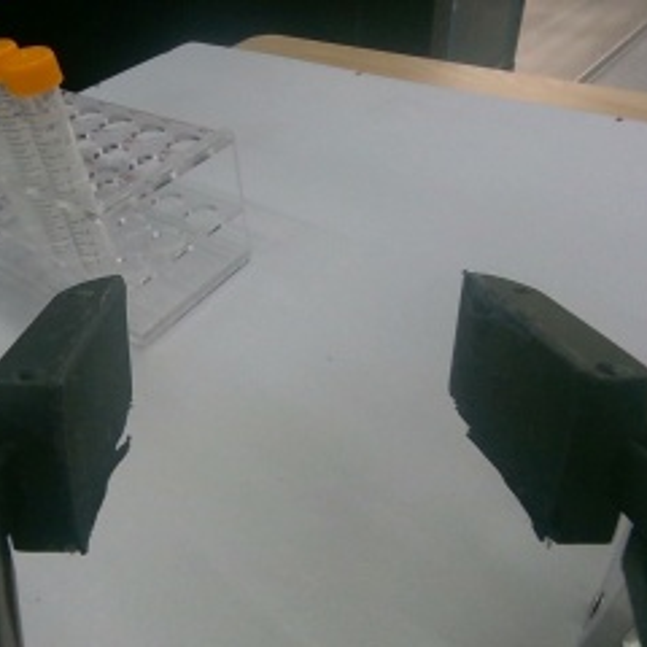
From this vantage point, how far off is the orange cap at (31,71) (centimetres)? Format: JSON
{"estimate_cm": 21}

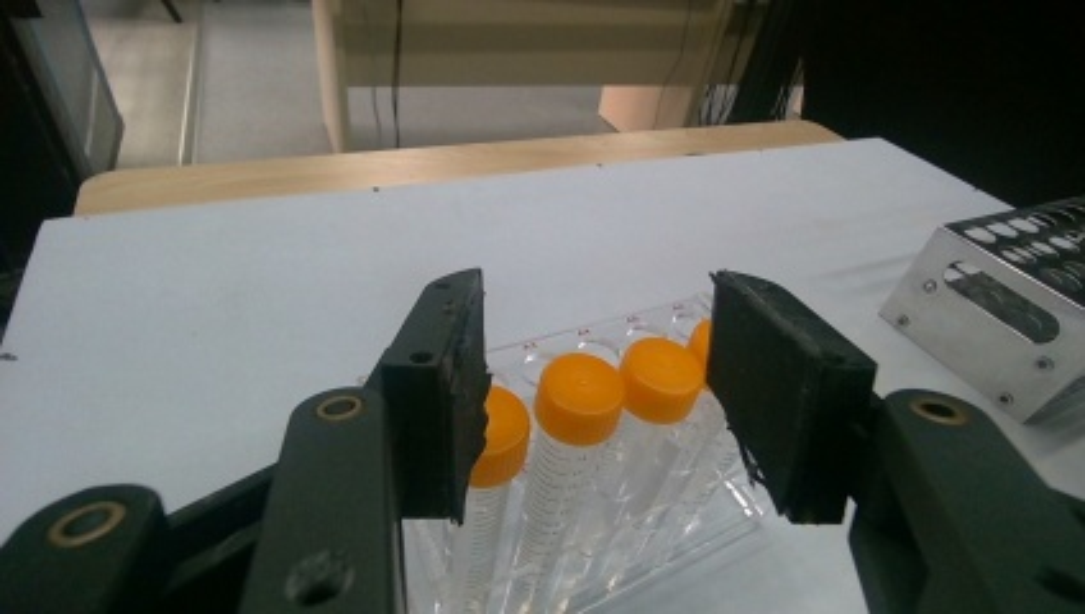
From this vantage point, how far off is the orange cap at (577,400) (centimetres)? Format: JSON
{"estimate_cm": 13}

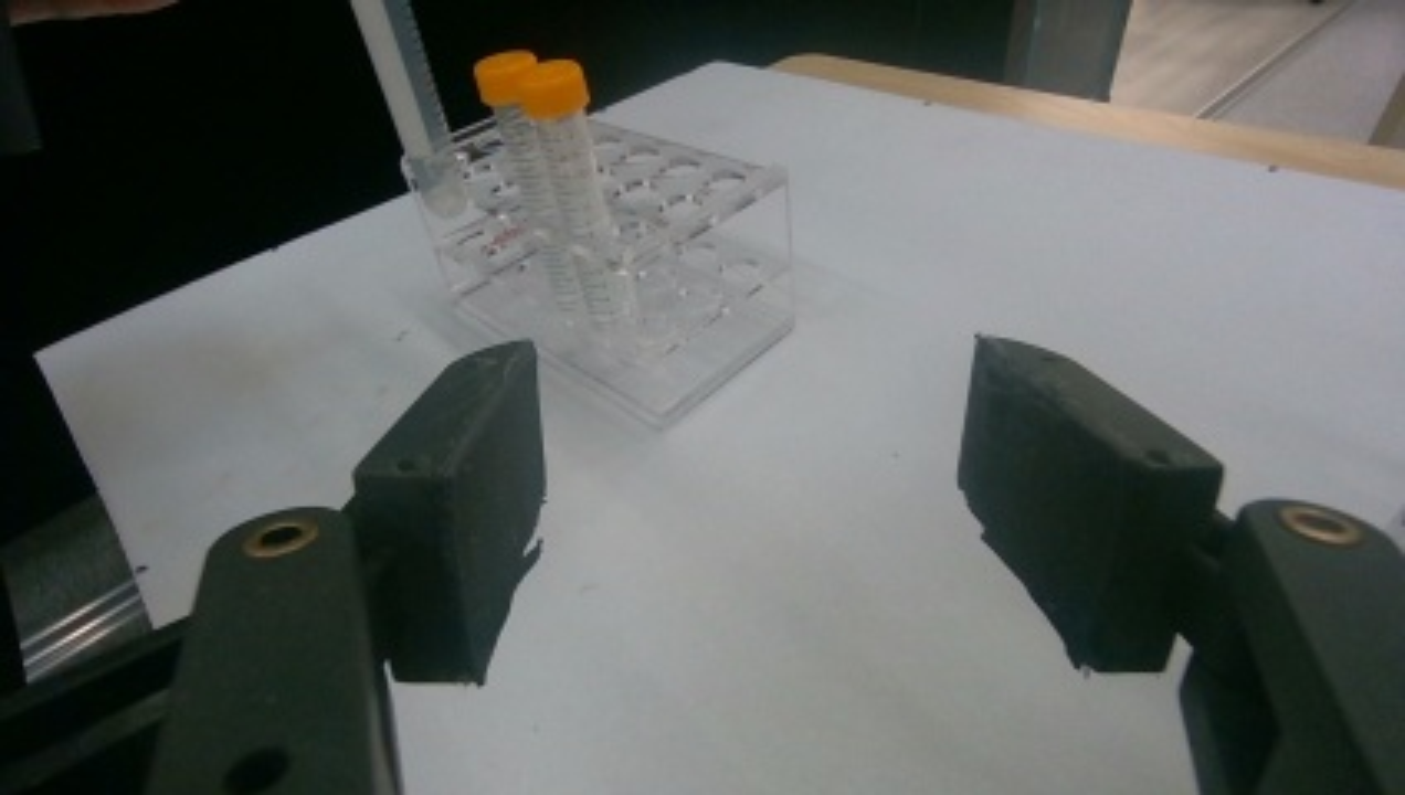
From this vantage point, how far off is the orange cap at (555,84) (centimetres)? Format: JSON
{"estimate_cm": 22}

